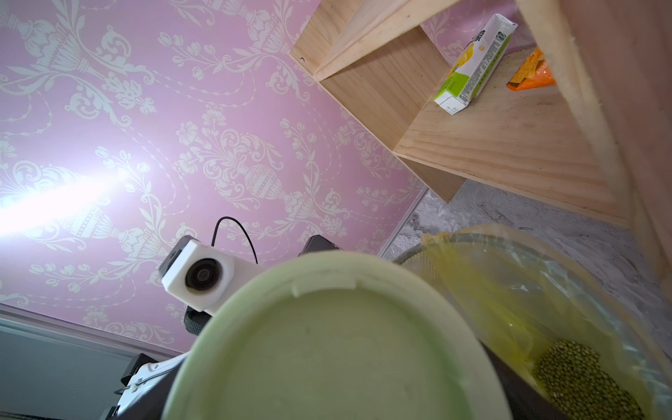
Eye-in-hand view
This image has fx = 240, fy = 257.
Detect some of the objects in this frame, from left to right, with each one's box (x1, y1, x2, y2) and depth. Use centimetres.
1. wooden shelf: [394, 50, 624, 224], 27.4 cm
2. yellow plastic bag: [422, 223, 672, 419], 23.5 cm
3. white green juice carton: [434, 14, 518, 115], 36.4 cm
4. orange snack packet: [507, 47, 555, 91], 27.3 cm

